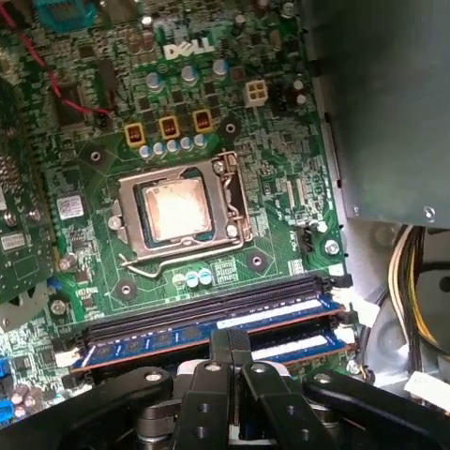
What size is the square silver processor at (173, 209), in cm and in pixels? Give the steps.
Physical size ≈ 3.2 cm
Edges: (147, 215), (206, 203)
Size in pixels = √((206 - 147)² + (215 - 203)²) = 60 px
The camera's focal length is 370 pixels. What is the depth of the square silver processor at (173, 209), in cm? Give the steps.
Distance from the camera = focal length × physical size / size in pixels = 370 × 3.2 / 60 = 19.7 cm
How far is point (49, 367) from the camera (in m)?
0.209
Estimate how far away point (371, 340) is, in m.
0.227
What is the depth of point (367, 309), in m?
0.216
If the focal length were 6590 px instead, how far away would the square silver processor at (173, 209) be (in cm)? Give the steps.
Distance from the camera = focal length × physical size / size in pixels = 6590 × 3.2 / 60 = 351.5 cm
